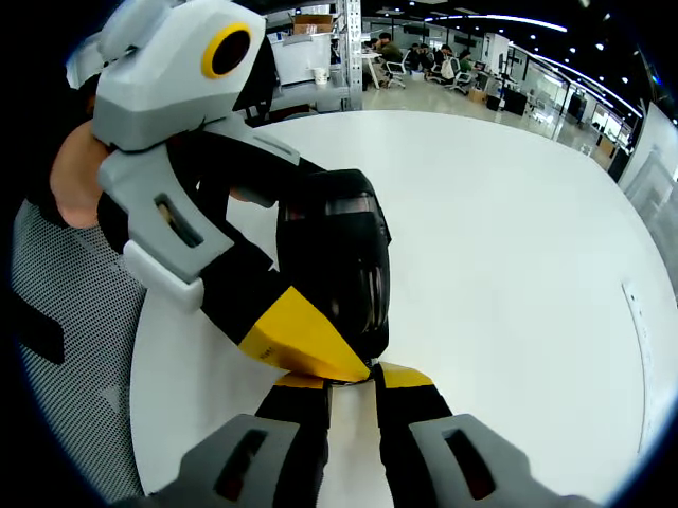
**ok so the spot at pixel (380, 68) and the spot at pixel (381, 179), which one is further away from the camera in this shot
Reply in plain English.**
Between the spot at pixel (380, 68) and the spot at pixel (381, 179), the one lying at greater depth is the spot at pixel (380, 68).

**How much is the distance from the spot at pixel (534, 232) to the spot at pixel (381, 179)? Reply in plain English.**
The segment joining the spot at pixel (534, 232) and the spot at pixel (381, 179) has a length of 17.7 cm.

**quick check: the spot at pixel (534, 232) or the spot at pixel (425, 158) closer to cam? Reply in plain English.**
Between the spot at pixel (534, 232) and the spot at pixel (425, 158), the one more in the foreground is the spot at pixel (534, 232).

**the depth at the spot at pixel (264, 220)? Reply in plain English.**
From the look of it, the spot at pixel (264, 220) is 19.7 cm from the camera.

**Find the depth of the spot at pixel (422, 271). Reply in plain English.**
The distance between the lens and the spot at pixel (422, 271) is 15.8 cm.

**Can you tell how far the spot at pixel (460, 252) is from the camera? Reply in plain English.**
The depth at the spot at pixel (460, 252) is 16.6 cm.

